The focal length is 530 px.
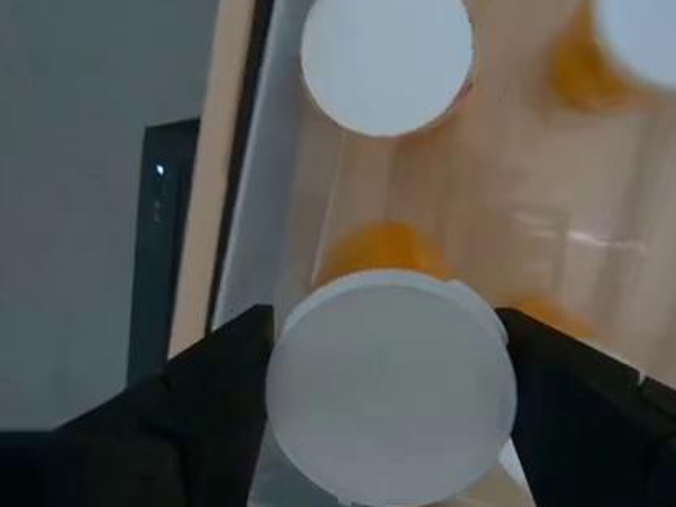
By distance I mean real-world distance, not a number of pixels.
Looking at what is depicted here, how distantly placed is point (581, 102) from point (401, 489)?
0.148m

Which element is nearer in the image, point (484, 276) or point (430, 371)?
point (430, 371)

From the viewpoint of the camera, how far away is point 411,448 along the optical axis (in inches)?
3.46

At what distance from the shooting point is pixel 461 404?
86 mm

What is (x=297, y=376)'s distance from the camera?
0.289 feet

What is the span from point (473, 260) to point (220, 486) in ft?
0.480

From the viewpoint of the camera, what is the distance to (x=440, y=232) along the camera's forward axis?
0.200m

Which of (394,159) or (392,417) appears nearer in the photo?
(392,417)

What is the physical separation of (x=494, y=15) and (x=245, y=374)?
162 mm

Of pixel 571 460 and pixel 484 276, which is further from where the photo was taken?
pixel 484 276

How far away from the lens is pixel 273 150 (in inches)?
7.99

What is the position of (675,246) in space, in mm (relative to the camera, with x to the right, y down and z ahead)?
(122, -2, 189)

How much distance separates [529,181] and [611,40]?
0.073m

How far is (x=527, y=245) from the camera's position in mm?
196

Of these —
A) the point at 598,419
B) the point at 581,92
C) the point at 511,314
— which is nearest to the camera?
the point at 598,419

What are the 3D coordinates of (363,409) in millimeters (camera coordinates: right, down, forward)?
(4, 26, 88)

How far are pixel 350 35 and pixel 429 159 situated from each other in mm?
78

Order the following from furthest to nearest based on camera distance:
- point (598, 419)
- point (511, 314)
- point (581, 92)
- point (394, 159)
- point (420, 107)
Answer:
1. point (394, 159)
2. point (581, 92)
3. point (420, 107)
4. point (511, 314)
5. point (598, 419)

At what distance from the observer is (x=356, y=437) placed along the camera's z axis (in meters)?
0.089

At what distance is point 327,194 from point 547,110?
0.085 m

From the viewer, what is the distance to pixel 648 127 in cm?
18.4

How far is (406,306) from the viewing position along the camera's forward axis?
8.4 cm

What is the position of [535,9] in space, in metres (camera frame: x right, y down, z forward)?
(0.070, -0.086, 0.183)
